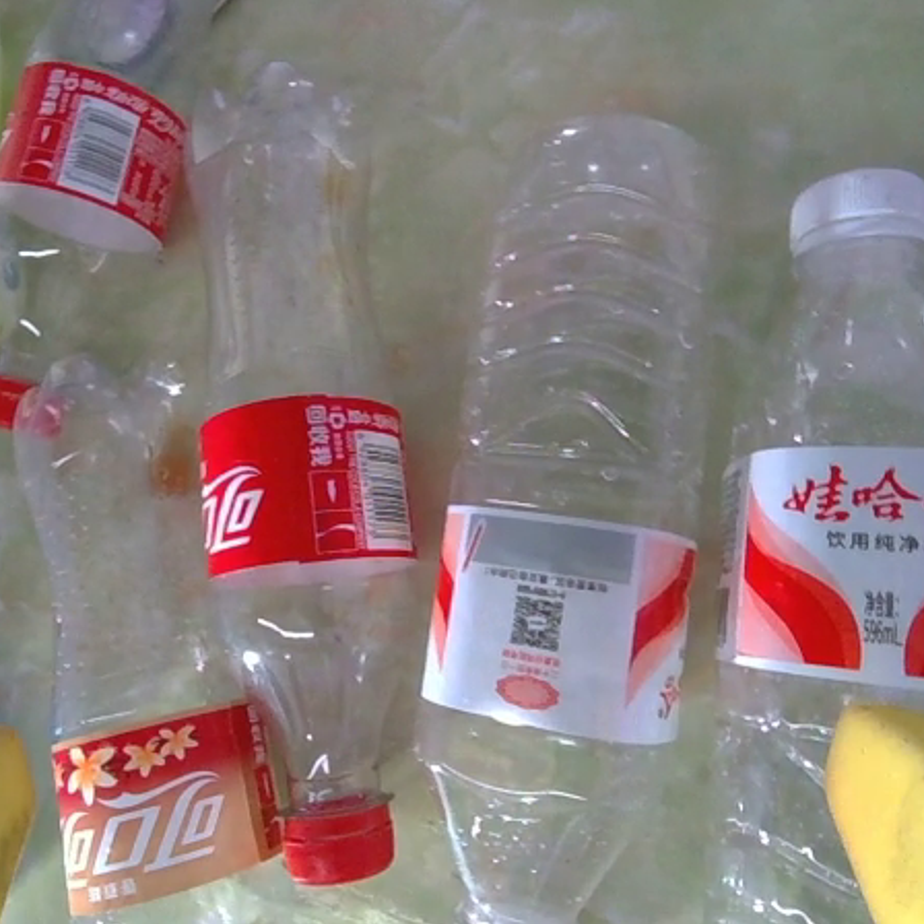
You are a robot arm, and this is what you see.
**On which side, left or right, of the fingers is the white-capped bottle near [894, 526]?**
Right

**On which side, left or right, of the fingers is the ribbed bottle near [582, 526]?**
Right

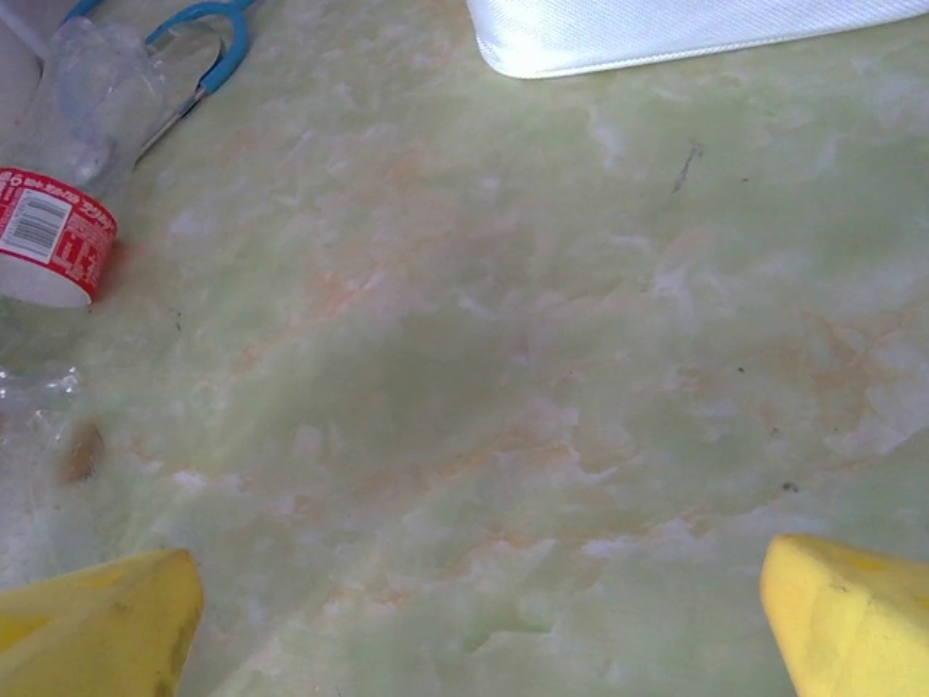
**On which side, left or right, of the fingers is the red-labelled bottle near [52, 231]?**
Left

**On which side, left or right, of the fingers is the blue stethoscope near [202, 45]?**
Left

